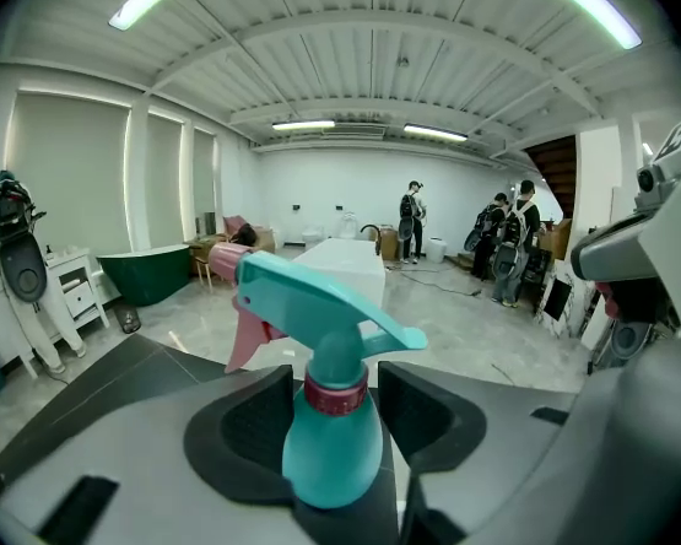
When you look at this photo, can you tell me which of the two, the spot at (167, 335) or the spot at (388, 302), is positioned farther away from the camera that took it?
Answer:
The spot at (388, 302).
When you look at this photo, can you tell me which of the two, the spot at (427, 209) or the spot at (179, 343), is positioned farther away from the camera that took it?
Answer:
The spot at (427, 209).
When you look at this photo, can you tell me which of the two, the spot at (406, 356) or the spot at (485, 333), is positioned farther away from the camera that took it?
Answer:
The spot at (485, 333).
